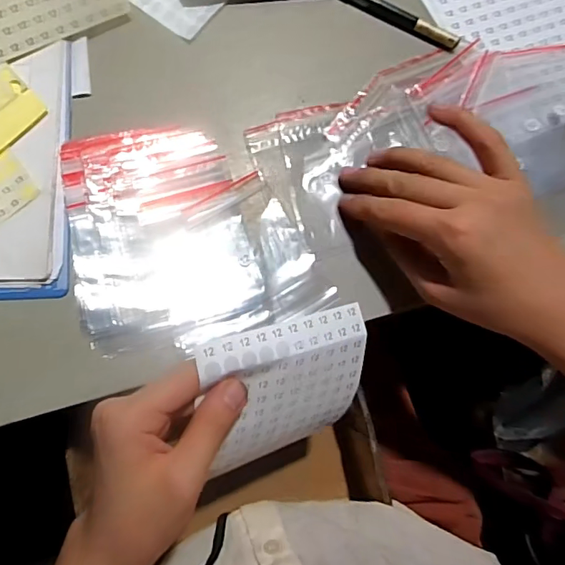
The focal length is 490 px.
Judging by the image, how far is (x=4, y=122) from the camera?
0.320 meters

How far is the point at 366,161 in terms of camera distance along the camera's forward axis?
36.6 centimetres

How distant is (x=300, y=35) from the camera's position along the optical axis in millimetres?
380

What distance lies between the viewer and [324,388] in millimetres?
345

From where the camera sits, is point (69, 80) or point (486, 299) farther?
point (69, 80)

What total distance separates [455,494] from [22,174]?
46.4 cm

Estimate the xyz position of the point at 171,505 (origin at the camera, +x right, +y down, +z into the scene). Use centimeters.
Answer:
(-5.9, 11.4, 25.2)

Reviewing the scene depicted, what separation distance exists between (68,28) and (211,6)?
0.113 metres

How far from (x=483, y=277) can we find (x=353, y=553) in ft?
0.630

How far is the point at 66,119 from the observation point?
1.098 feet

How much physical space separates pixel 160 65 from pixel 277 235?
16.1 centimetres

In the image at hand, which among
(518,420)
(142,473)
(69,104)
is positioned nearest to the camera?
(142,473)

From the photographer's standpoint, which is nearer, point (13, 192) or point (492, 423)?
point (13, 192)

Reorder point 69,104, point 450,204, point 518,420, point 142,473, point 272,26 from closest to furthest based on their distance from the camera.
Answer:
point 142,473 < point 450,204 < point 69,104 < point 272,26 < point 518,420

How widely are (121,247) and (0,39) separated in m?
0.181

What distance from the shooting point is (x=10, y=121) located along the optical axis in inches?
12.62

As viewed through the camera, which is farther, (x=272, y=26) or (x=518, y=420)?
(x=518, y=420)

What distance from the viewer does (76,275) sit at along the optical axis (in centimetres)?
31.9

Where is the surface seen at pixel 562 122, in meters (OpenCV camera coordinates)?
(0.206, -0.122, 0.395)

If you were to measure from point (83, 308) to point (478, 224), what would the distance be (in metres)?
0.246

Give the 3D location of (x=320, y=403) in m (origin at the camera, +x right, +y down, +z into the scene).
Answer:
(0.024, 0.082, 0.350)

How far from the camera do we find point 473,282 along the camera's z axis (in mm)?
293

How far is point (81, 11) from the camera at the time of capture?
1.107 ft
